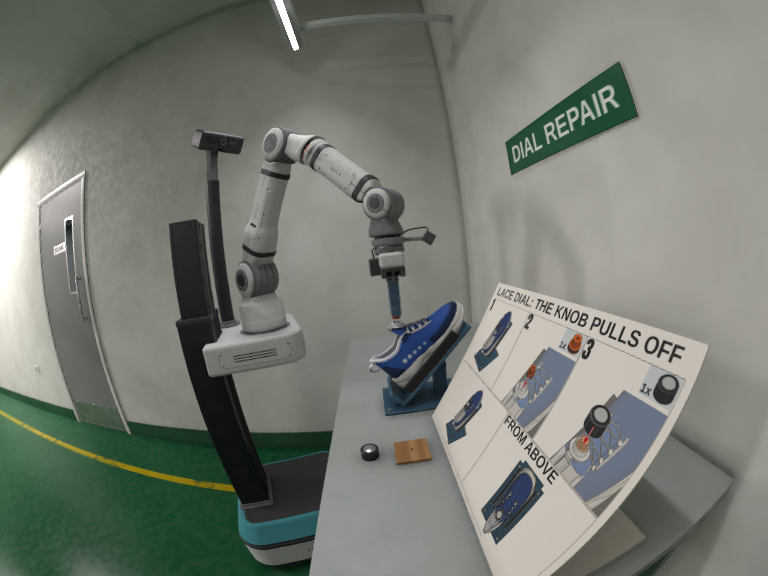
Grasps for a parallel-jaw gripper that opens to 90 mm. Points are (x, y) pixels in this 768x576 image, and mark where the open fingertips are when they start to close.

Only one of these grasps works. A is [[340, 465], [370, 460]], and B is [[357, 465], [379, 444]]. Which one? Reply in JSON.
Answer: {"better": "B", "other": "finger_hits_object"}

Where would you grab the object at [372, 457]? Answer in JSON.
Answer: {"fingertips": [[355, 457], [385, 452]]}

